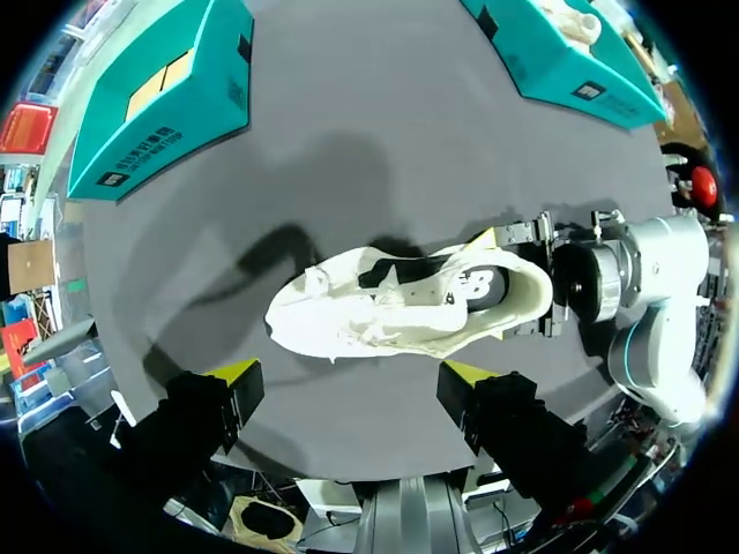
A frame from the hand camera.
Q1. Where along the depth axis is point (241, 283), counting from the camera? Answer in inches. No need to be exact. Return JSON.
A1. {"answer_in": 12}

Q2. From the camera, how far is point (297, 461)? Answer in inches. No need to be exact. Return JSON.
A2. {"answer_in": 13}

Q3. Estimate depth: point (345, 455). Answer in inches. No need to be exact. Return JSON.
A3. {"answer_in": 13}

Q4. What depth would a depth sensor at the camera report for point (397, 76)? Answer in inches. No need to be exact. Return JSON.
A4. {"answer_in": 10}

Q5. For the log: distance between point (243, 459) and point (345, 455)? Answer in inches. No need to be exact. Return JSON.
A5. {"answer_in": 9}

Q6. distance from camera to point (209, 281)? Answer in inches. No need to be exact. Return JSON.
A6. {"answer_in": 12}

